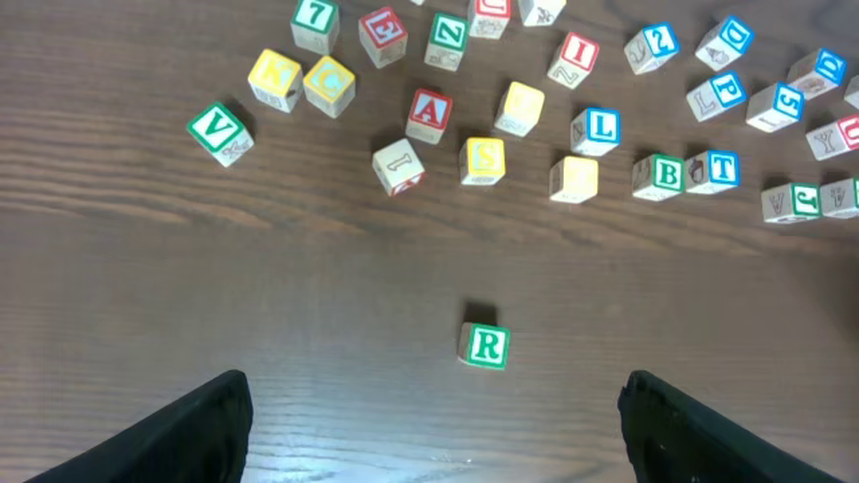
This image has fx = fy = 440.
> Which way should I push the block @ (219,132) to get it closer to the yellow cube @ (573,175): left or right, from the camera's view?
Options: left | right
right
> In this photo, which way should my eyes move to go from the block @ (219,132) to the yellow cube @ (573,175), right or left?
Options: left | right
right
